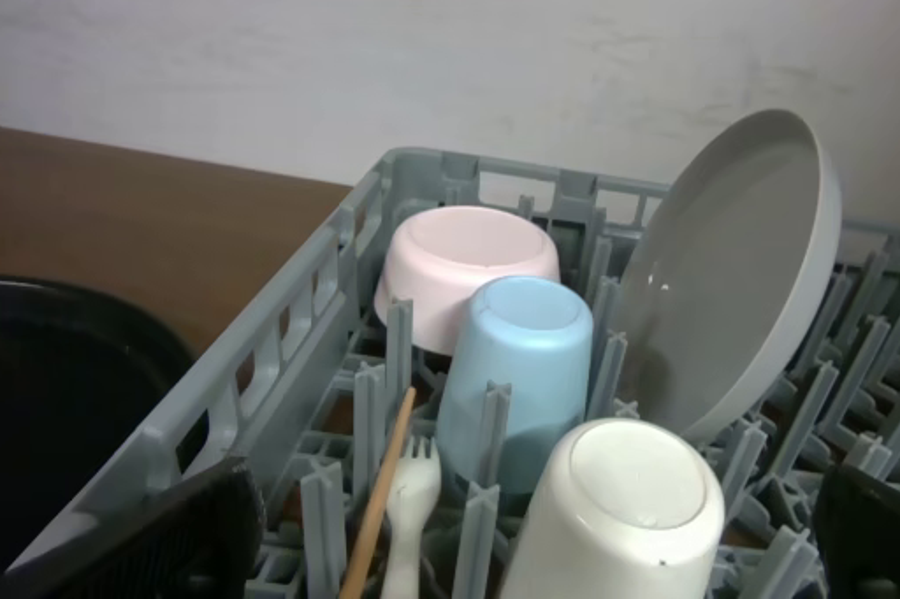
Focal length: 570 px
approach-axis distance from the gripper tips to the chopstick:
10.5 centimeters
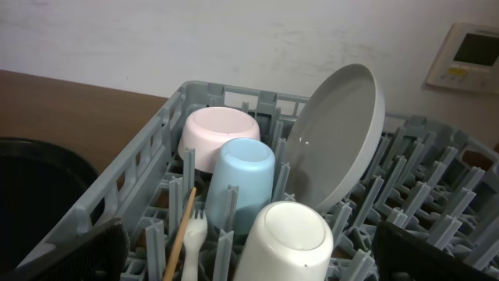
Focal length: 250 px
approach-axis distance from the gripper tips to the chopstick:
9.7 centimeters
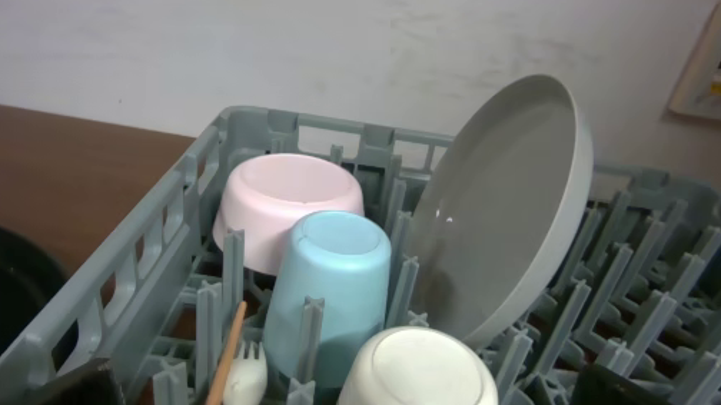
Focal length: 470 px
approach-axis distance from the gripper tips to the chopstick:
10.0 centimeters
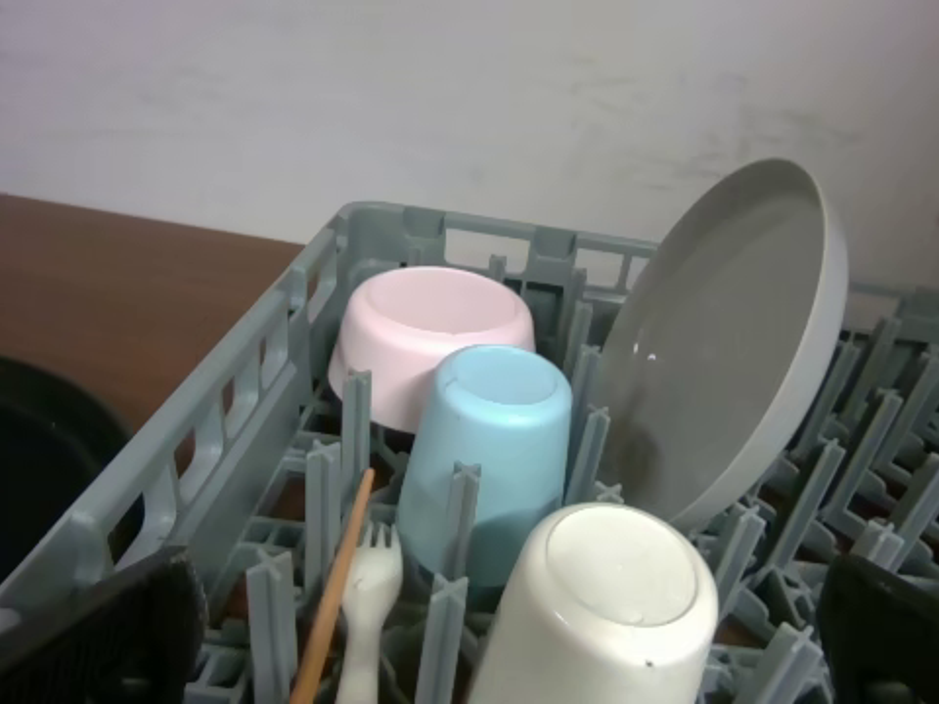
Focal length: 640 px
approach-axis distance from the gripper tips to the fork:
11.2 centimeters
